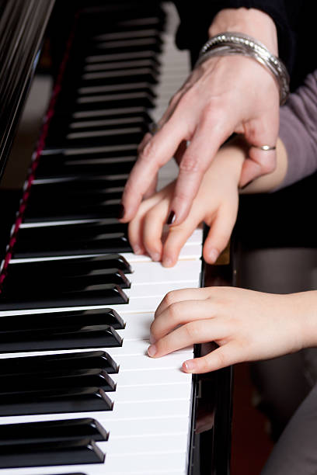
how wide the black piano key at column 69, row 266 is? I need it in m. Tell me briefly.
Looks like 0.012 meters.

Work out how long the black piano key at column 69, row 266 is. I need it in m. Answer in a sentence.
It comes to about 0.084 meters.

What's the end-to-end length of the silver bracelet at column 249, row 50? I need it in m. Answer in a sentence.
It's 0.067 meters long.

So how far is the silver bracelet at column 249, row 50 from the white piano key at column 144, row 445? I need it in m. Answer in a sentence.
I'd say 0.326 meters.

What's the depth of the black piano key at column 69, row 266 in this frame? I need it in m. Tell me briefly.
0.672 meters from the camera.

